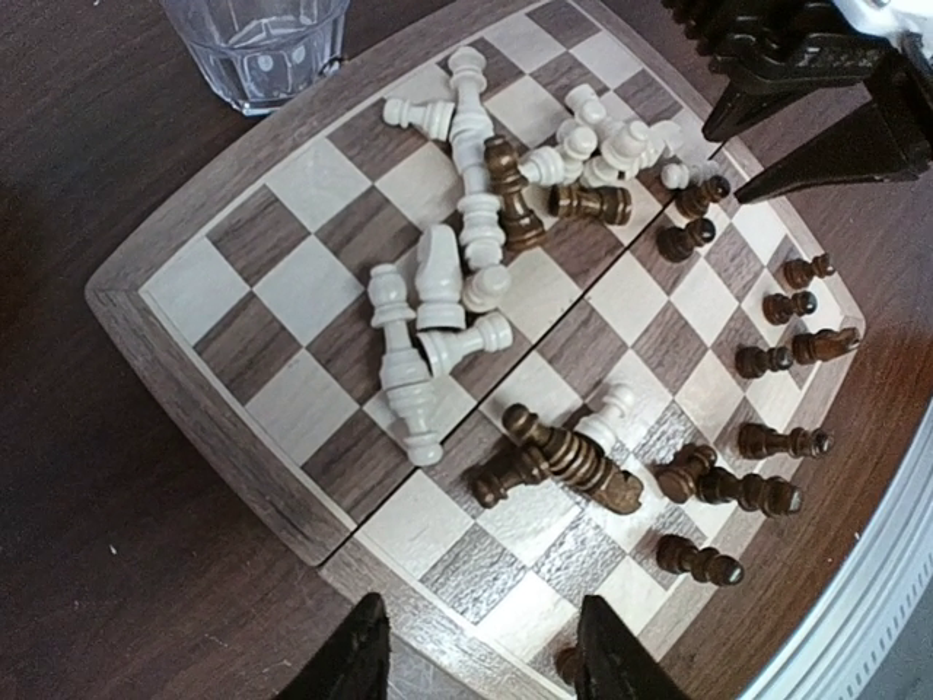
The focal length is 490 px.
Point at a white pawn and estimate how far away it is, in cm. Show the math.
Pixel: (490, 334)
Opposite edges: (425, 355), (511, 332)
Span in the image = sqrt((511 - 425)^2 + (355 - 332)^2) = 89 px
Physical span: about 3.1 cm
Distance = focal length * physical span / span in the image = 490 * 3.1 / 89 = 17.1 cm
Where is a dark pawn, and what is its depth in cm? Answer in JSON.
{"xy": [678, 244], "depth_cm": 19.2}
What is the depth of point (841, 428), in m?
0.25
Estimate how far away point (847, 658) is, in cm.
24.1
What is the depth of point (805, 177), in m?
0.14
